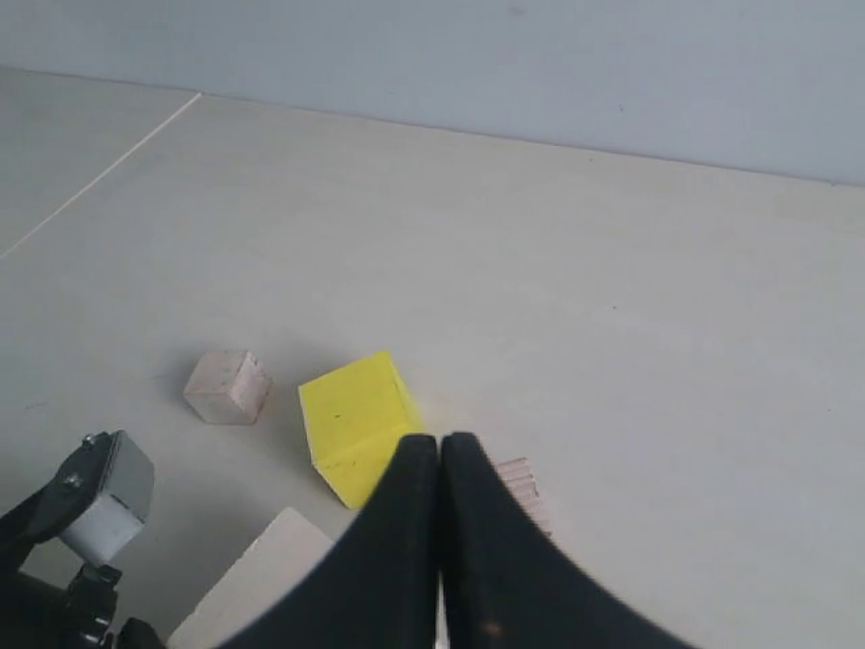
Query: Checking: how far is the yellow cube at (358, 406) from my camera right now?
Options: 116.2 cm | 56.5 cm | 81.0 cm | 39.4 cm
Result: 39.4 cm
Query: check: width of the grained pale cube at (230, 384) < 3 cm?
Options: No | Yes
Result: No
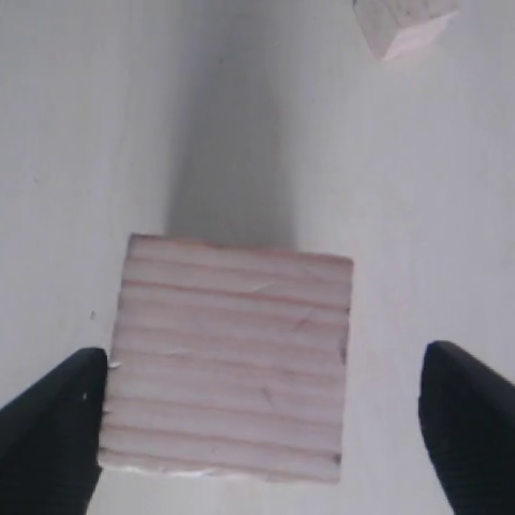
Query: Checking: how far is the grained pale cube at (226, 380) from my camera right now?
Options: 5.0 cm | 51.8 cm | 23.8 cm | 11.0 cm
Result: 11.0 cm
